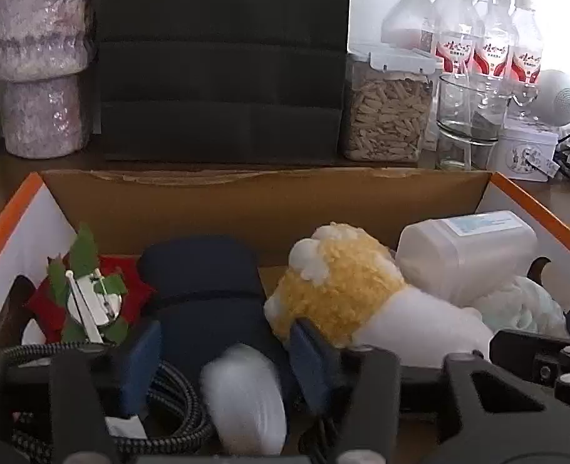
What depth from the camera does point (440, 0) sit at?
0.525 m

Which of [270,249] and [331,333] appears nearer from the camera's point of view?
[331,333]

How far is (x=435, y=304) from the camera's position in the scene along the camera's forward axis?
20.8 cm

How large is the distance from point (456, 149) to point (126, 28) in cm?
38.3

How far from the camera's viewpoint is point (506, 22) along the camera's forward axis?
0.537 metres

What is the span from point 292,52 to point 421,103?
0.161m

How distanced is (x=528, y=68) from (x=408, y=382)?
0.612m

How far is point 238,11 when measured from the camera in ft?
1.413

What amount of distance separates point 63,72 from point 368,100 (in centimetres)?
33.0

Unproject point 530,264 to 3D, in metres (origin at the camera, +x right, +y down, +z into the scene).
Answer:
(0.157, 0.022, 0.269)

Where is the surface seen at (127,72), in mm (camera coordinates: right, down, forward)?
(-161, -166, 446)

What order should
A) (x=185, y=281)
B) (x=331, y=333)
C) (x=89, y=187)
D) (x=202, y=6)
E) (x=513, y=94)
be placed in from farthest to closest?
(x=513, y=94)
(x=202, y=6)
(x=89, y=187)
(x=185, y=281)
(x=331, y=333)

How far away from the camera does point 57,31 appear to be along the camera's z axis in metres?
0.407

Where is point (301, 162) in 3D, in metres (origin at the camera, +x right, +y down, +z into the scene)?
(0.019, -0.075, 0.509)

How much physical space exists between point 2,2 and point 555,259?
1.759 ft

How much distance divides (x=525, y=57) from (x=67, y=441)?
0.668m

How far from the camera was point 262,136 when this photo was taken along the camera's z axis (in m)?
0.491

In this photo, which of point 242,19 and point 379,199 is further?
point 242,19

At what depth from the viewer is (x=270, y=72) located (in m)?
0.462

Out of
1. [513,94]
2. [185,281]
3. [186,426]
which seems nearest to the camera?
[186,426]

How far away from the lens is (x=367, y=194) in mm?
321

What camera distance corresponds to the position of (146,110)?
46.4cm

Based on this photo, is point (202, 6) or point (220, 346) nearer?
point (220, 346)
